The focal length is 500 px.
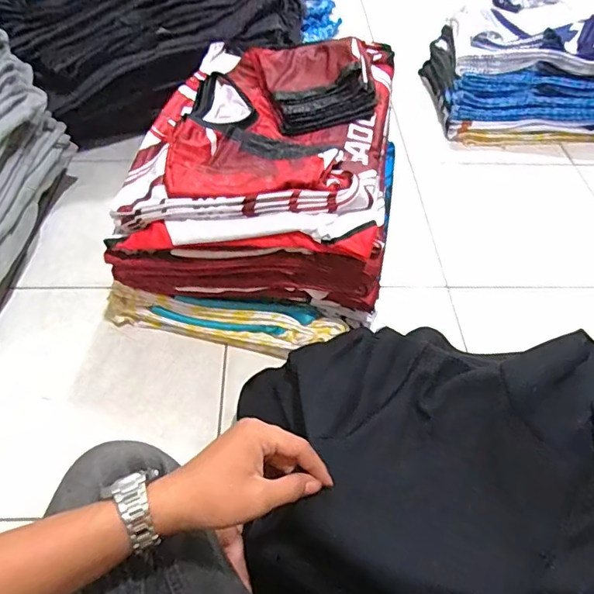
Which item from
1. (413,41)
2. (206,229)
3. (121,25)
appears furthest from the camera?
(413,41)

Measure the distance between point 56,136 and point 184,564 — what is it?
0.81 m

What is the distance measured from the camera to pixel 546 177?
1158mm

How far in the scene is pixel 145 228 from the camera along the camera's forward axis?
2.267 feet

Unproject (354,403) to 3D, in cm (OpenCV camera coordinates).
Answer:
(6.2, 11.4, 52.9)

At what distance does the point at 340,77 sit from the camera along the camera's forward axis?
0.86 meters

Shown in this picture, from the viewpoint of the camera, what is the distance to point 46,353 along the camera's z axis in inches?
30.21

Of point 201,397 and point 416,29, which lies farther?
point 416,29

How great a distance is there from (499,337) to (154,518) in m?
0.68

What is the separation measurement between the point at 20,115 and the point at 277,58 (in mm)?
450

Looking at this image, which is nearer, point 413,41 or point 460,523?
point 460,523

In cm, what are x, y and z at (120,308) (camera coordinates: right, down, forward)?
(-28.8, 1.8, 81.0)

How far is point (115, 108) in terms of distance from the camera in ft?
3.40

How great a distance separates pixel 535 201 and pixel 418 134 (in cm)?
31.7

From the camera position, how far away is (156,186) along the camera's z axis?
698mm

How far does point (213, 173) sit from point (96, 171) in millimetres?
531

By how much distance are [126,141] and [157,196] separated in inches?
19.86

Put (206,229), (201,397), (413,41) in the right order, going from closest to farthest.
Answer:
(206,229)
(201,397)
(413,41)

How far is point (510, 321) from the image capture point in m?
0.88

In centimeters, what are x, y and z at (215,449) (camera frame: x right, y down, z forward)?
(-6.6, 12.4, 40.4)

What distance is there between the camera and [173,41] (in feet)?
3.24

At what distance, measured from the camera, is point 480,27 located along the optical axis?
1207mm

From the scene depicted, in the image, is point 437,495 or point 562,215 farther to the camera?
point 562,215
